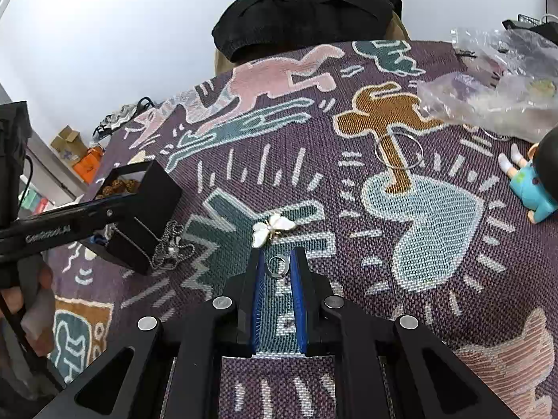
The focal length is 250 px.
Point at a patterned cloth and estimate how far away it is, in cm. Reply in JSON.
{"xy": [438, 241], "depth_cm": 15.6}
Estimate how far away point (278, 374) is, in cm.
13.5
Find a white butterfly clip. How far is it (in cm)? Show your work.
Position in the image: (279, 223)
Edge pixels: (252, 238), (288, 218)
Size in pixels = sqrt((288 - 252)**2 + (238 - 218)**2) = 41 px
Actual size ~ 3.5 cm
Distance from the camera = focal length * actual size / size in pixels = 250 * 3.5 / 41 = 21.3 cm
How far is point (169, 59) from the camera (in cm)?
146.4
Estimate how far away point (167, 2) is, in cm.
113.4
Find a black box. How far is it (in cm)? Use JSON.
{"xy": [131, 246], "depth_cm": 21.3}
